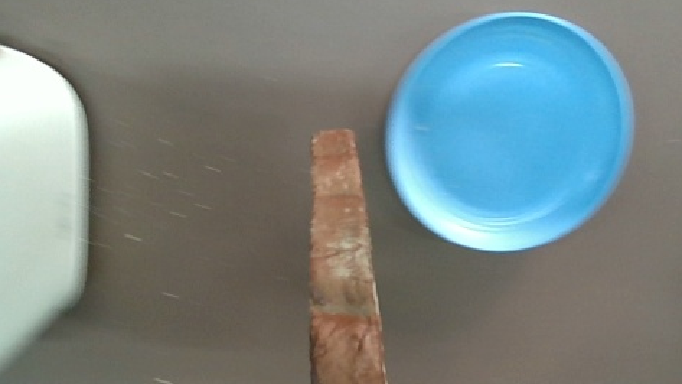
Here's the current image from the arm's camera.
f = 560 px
If this photo were rotated a quarter turn clockwise, which part would the blue plate @ (x=509, y=129) end up in, bottom or top?
Bottom.
Does the blue plate @ (x=509, y=129) lie within pixel columns 0 to width / 2?
No.
